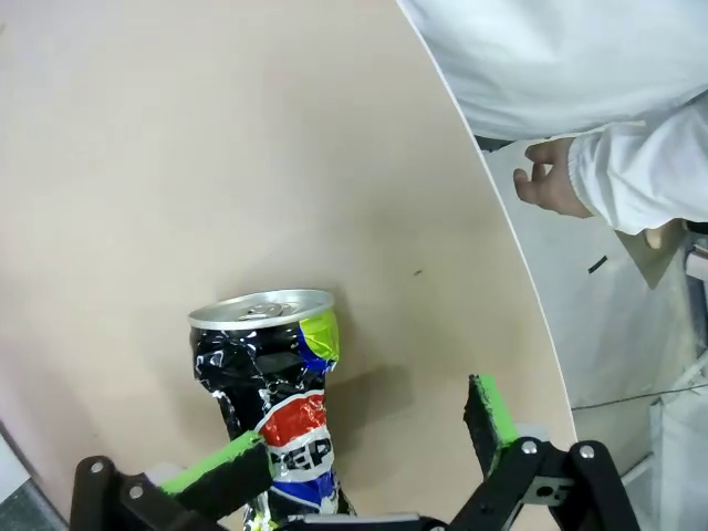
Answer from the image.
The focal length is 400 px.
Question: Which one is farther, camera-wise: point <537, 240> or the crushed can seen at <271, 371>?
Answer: Point <537, 240>

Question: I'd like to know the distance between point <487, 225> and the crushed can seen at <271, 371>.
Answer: 11.0 centimetres

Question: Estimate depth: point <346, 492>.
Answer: 18.0 centimetres

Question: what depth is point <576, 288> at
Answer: 109.3 centimetres

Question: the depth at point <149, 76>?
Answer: 14.7 centimetres

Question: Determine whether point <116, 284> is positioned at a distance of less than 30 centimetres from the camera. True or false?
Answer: True

